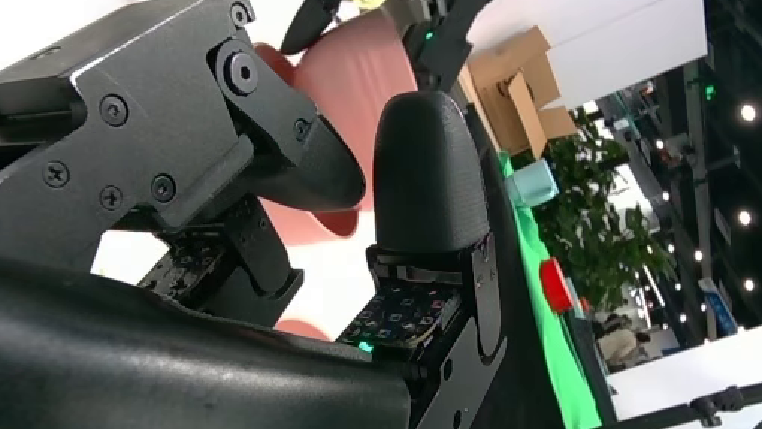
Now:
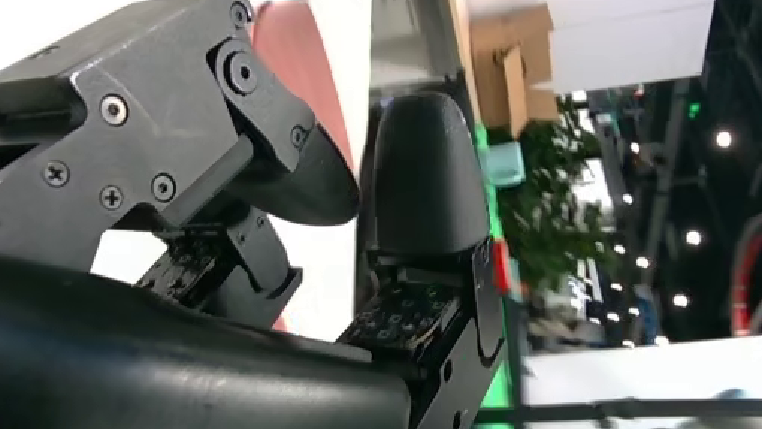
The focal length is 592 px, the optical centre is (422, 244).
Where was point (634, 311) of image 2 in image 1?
[702, 307]
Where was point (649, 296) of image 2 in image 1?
[713, 289]
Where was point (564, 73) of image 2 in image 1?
[569, 88]
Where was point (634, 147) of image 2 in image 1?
[658, 144]
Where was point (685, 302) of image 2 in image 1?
[753, 286]
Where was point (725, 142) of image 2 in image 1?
[750, 116]
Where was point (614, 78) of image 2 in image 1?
[621, 80]
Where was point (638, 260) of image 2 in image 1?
[694, 255]
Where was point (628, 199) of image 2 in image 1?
[666, 196]
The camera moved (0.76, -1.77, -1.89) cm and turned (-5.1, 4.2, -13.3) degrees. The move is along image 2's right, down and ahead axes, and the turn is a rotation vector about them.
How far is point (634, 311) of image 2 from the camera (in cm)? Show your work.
In image 1: (702, 307)
Lens distortion: small
Corrected for the turn = (702, 307) rotated by (5.1, -4.2, 13.3) degrees = (634, 309)
Disparity in y = 309 − 311 = -2 px, too small to triangulate
Estimated depth ≈ 468.2 cm
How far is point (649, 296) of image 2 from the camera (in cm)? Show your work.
In image 1: (713, 289)
Lens distortion: small
Corrected for the turn = (713, 289) rotated by (5.1, -4.2, 13.3) degrees = (648, 294)
Disparity in y = 294 − 296 = -2 px, too small to triangulate
Estimated depth ≈ 470.1 cm
